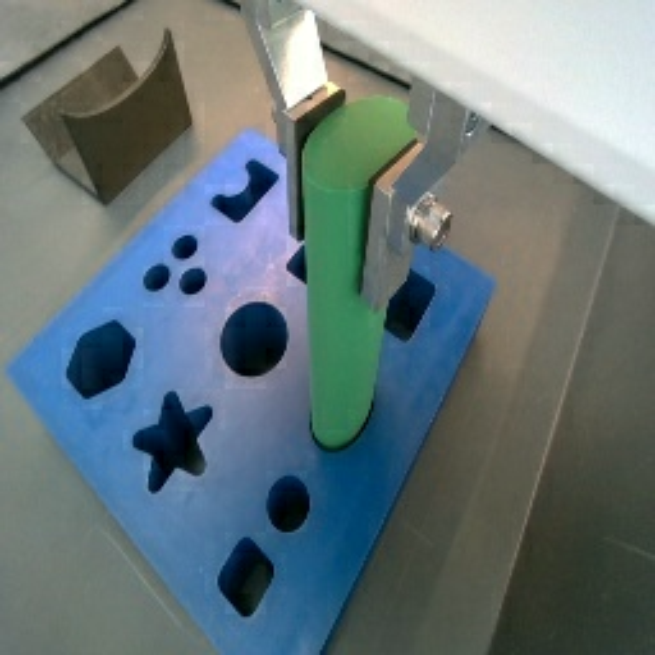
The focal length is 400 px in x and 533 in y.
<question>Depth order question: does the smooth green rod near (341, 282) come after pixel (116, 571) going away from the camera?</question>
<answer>no</answer>
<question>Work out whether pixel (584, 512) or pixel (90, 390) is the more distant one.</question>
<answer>pixel (90, 390)</answer>
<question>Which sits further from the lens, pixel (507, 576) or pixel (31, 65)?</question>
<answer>pixel (31, 65)</answer>
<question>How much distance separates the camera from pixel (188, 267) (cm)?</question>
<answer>28.3 cm</answer>
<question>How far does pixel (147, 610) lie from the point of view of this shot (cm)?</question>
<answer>23.5 cm</answer>
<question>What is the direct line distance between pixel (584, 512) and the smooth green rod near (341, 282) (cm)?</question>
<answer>17.5 cm</answer>
